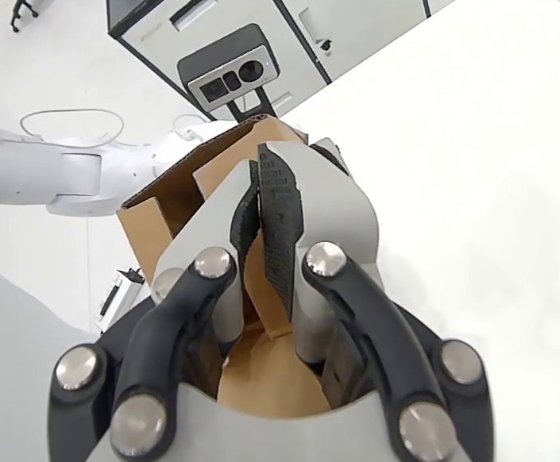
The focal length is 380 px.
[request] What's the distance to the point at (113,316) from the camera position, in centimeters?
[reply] 169.4cm from the camera.
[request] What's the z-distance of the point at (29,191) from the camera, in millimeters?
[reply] It's roughly 438mm from the lens.
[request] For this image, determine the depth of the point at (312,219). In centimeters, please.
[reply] That's 9.8cm.
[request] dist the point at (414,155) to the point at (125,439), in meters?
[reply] Somewhere around 0.646m.
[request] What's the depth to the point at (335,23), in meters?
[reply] That's 1.008m.
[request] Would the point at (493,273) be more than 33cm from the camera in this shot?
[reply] Yes.
